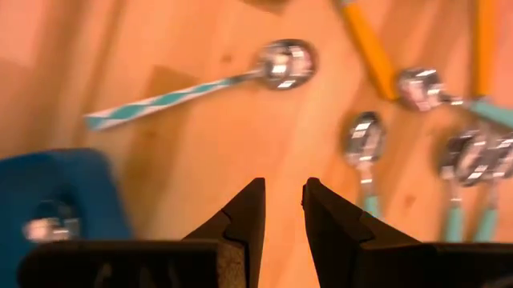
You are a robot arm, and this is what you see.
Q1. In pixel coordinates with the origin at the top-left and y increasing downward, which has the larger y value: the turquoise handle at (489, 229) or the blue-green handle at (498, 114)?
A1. the turquoise handle

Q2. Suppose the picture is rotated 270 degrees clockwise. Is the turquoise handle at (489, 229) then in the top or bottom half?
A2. top

